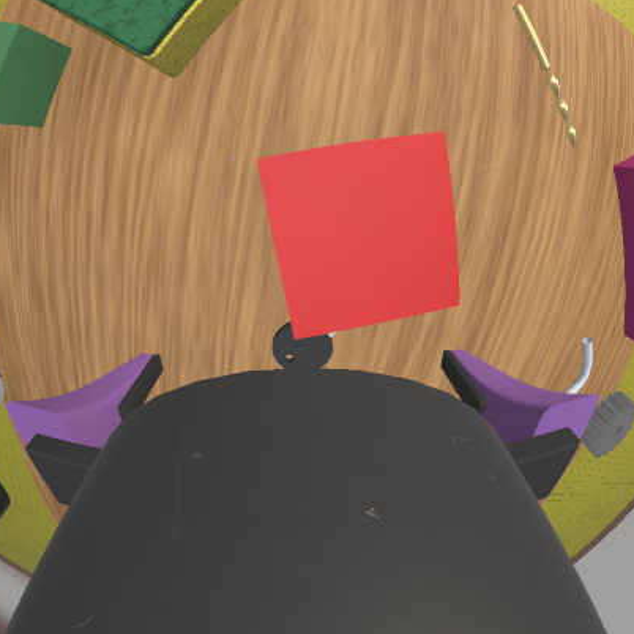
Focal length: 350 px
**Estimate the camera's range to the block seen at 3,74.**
0.061 m.

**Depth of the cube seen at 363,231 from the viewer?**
0.083 m.

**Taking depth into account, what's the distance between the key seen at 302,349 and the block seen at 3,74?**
0.160 m.

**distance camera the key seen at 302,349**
0.144 m.

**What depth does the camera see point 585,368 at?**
0.167 m.

